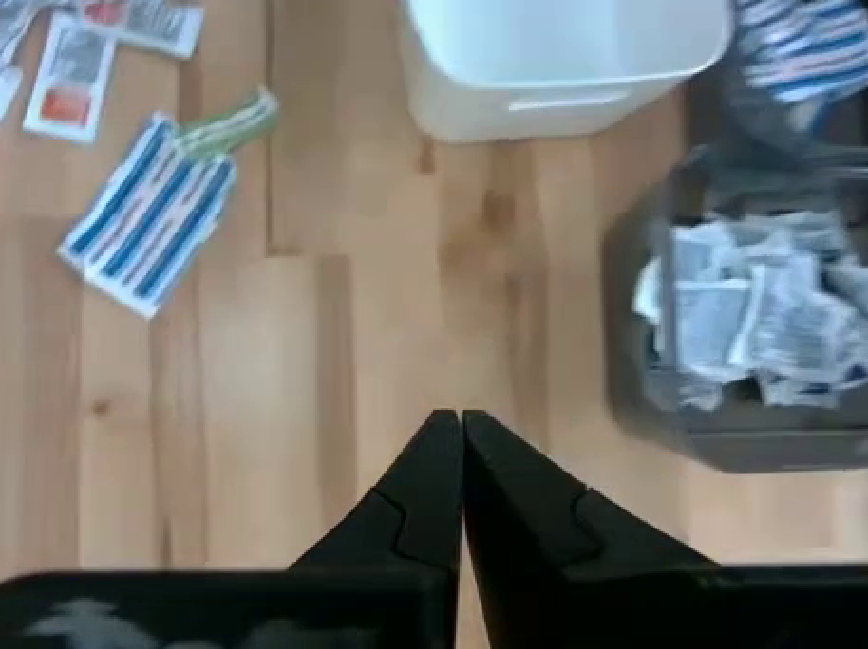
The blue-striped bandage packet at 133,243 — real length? In real life, the blue-striped bandage packet at 133,243 is about 79 millimeters long.
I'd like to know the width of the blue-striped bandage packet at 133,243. The estimated width of the blue-striped bandage packet at 133,243 is 55 millimeters.
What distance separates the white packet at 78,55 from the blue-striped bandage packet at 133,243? As the crow flies, the white packet at 78,55 to the blue-striped bandage packet at 133,243 is 99 millimeters.
